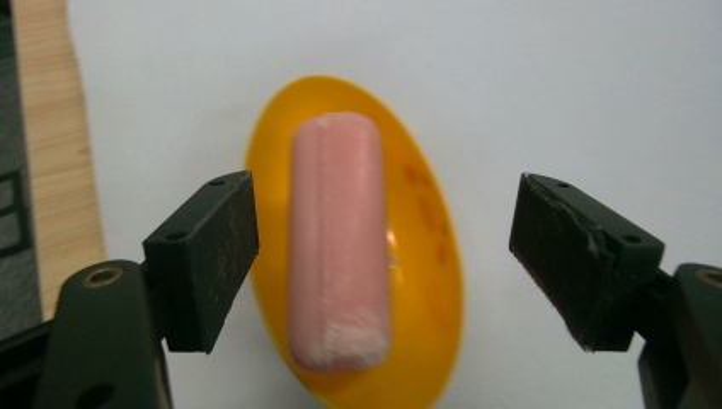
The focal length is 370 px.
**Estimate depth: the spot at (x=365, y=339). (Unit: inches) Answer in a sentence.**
The z-distance from the camera to the spot at (x=365, y=339) is 4.1 in.

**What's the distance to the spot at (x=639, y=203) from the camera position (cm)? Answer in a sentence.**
From where the picture was taken, the spot at (x=639, y=203) is about 20.2 cm away.

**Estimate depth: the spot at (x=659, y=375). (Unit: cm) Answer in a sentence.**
From where the picture was taken, the spot at (x=659, y=375) is about 6.6 cm away.

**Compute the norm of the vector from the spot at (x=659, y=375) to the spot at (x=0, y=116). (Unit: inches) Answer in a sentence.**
In the real scene, the spot at (x=659, y=375) and the spot at (x=0, y=116) are separated by 43.3 in, point to point.

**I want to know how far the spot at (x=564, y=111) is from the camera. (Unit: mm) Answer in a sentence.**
Measured from the camera, the spot at (x=564, y=111) is 219 mm away.

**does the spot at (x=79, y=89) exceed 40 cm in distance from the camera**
No.

